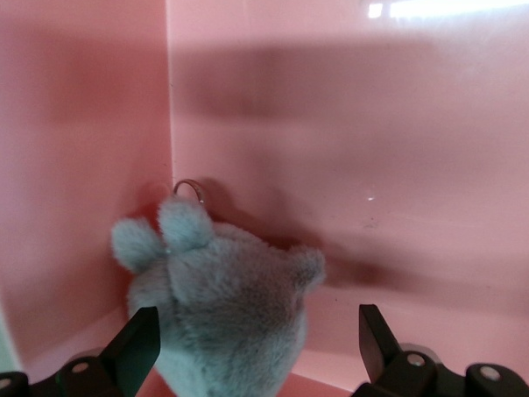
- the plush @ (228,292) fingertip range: 3.0 cm
